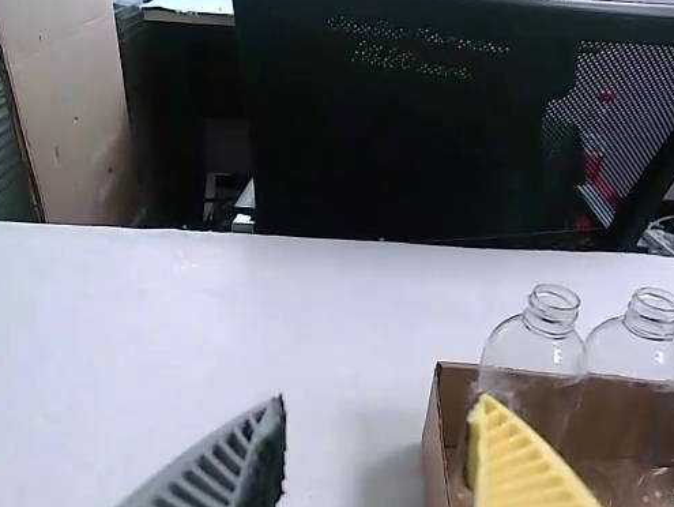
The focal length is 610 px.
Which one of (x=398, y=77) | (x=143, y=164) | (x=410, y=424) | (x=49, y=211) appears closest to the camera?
(x=410, y=424)

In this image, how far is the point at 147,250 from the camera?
0.478m

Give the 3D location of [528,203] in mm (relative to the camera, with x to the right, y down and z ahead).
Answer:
(212, -55, 685)

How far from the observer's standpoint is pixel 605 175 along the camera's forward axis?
0.674m

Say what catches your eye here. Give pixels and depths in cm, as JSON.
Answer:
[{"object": "dark chair", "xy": [444, 89], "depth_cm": 58.0}]

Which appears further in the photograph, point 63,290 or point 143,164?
point 143,164

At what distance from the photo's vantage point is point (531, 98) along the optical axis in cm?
58.4

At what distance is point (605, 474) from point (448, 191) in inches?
16.24

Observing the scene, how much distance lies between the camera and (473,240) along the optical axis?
71.0 centimetres

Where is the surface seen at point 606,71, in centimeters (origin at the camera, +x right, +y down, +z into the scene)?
(24.2, -16.3, 56.5)

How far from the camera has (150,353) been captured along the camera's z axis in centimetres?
36.8

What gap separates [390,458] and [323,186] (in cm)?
42.2

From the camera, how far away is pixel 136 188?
1.514 m

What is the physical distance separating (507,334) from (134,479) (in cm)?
18.5

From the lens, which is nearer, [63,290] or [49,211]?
[63,290]

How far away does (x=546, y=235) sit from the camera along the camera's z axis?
71.9cm

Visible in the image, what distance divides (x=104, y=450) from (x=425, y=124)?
1.424ft

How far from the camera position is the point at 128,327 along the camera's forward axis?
0.390 meters
